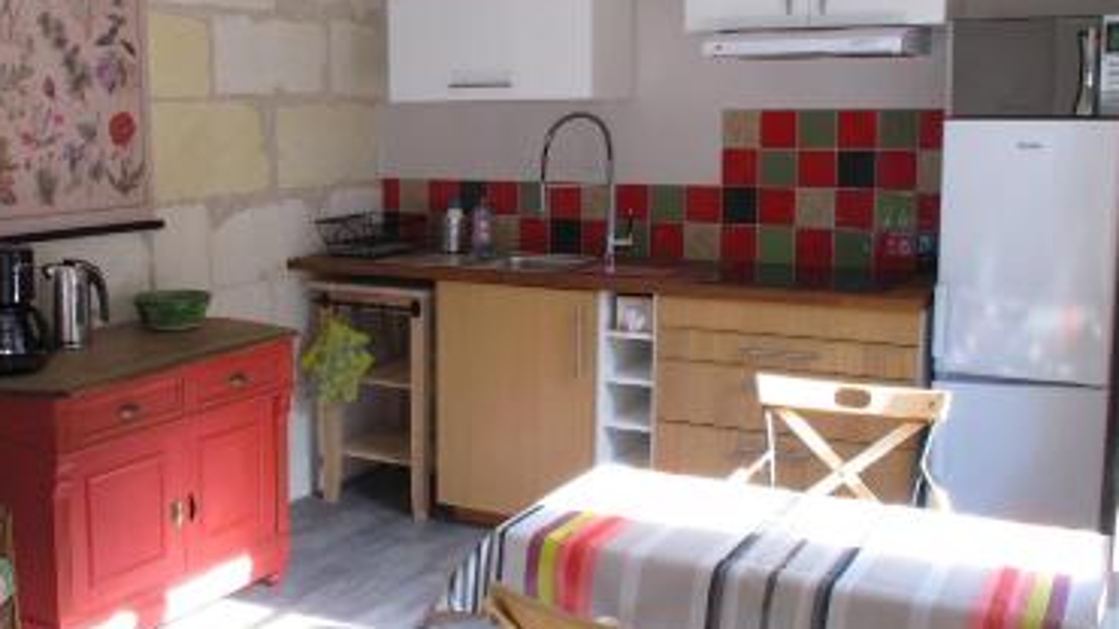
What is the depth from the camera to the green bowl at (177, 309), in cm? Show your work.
Edges: (133, 303), (211, 303)
True size across the line of sight ~ 22.8 cm
Size in the image = 211 - 133 = 78 px
Focal length ~ 1420 px
Distance = focal length * true size / size in the image = 1420 * 22.8 / 78 = 415.1 cm
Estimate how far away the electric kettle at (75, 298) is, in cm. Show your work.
Edges: (65, 258), (81, 347)
True size across the line of sight ~ 24.8 cm
Size in the image = sqrt((81 - 65)**2 + (347 - 258)**2) = 90 px
Distance = focal length * true size / size in the image = 1420 * 24.8 / 90 = 391.3 cm
